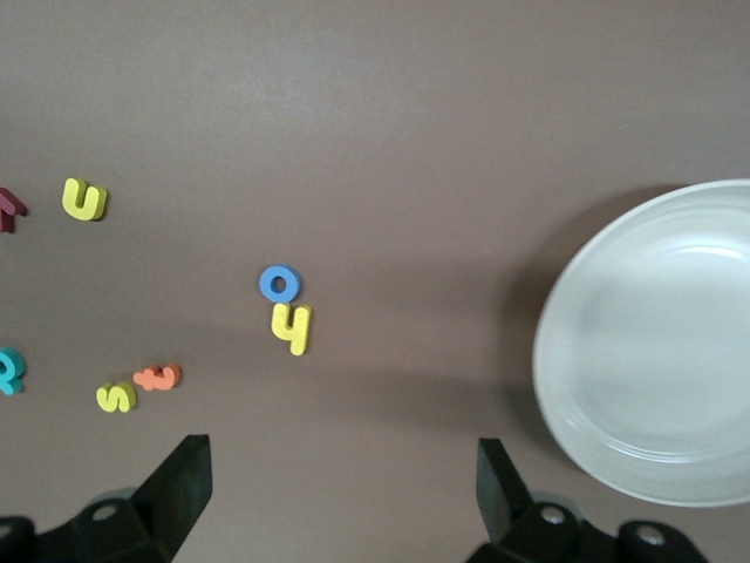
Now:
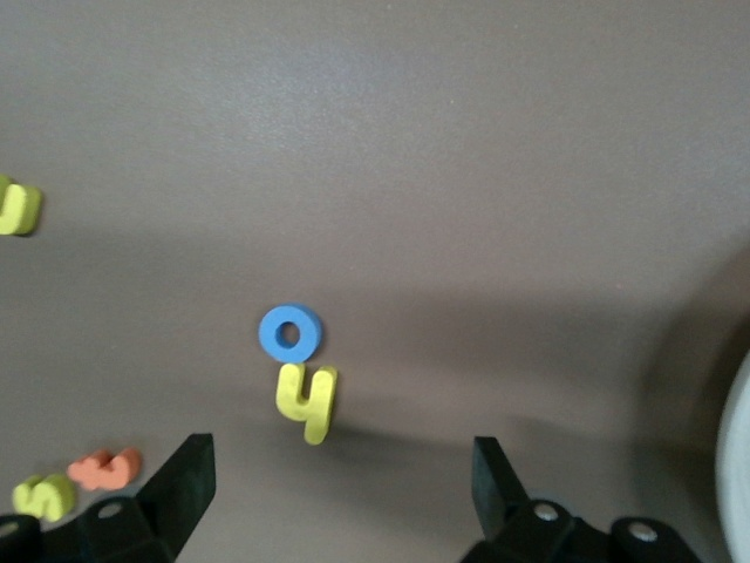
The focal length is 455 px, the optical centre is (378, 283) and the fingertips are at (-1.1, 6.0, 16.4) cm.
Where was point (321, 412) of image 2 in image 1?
[301, 334]
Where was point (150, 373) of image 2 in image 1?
[185, 313]
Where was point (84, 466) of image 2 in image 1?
[144, 374]
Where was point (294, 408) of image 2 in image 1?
[283, 332]
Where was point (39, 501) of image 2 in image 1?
[114, 399]
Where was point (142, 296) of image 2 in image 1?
[178, 260]
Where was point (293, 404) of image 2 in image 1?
[283, 329]
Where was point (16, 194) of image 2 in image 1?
[92, 192]
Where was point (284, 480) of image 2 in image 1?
[278, 379]
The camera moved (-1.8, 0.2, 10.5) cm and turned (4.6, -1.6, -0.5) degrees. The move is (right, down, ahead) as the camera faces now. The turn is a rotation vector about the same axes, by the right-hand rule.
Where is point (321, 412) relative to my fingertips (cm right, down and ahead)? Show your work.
Match in image 1: (301, 334)
Lens distortion: small
Without the rotation = (301, 334) rotated by (-4.6, 1.6, 0.5) degrees = (313, 370)
Shift in y = 370 - 412 = -42 px
Pixels from centre = 370 - 283 = 87 px
Depth = (focal length · move down - pixels from centre · move ahead) / shift = (455 · 0.2 - 87 · 10.5) / (-42) = (91 - 913.5) / (-42) = -822.5 / (-42) = 19.6 cm
Right of the camera = (x - centre x) · depth / focal length = (321 - 378) · 19.6 / 455 = -2.5 cm
Down from the camera = (y - centre y) · depth / focal length = (412 - 283) · 19.6 / 455 = 5.6 cm
Offset = (right, down, depth) - fingertips = (-2.5, 5.6, 19.6) - (-1.1, 6.0, 16.4) = (-1.4, -0.4, 3.2) cm
If I closed now, would that point be between the fingertips? no
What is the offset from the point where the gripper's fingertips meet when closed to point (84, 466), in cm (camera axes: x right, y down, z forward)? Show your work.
Match in image 1: (144, 374)
Lens distortion: small
Without the rotation = (144, 374) rotated by (-4.6, 1.6, 0.5) degrees = (155, 409)
Shift in x = 155 - 84 = 71 px
Pixels from centre = 155 - 378 = -223 px
Depth = (focal length · move right - pixels from centre · move ahead) / shift = (455 · (-1.8) - (-223) · 10.5) / 71 = (-819 - (-2341.5)) / 71 = 1522.5 / 71 = 21.4 cm
Right of the camera ≈ -14.0 cm
Down from the camera ≈ 8.7 cm
Offset = (right, down, depth) - fingertips = (-14.0, 8.7, 21.4) - (-1.1, 6.0, 16.4) = (-12.9, 2.7, 5.0) cm
If I closed now, would that point be between the fingertips? no
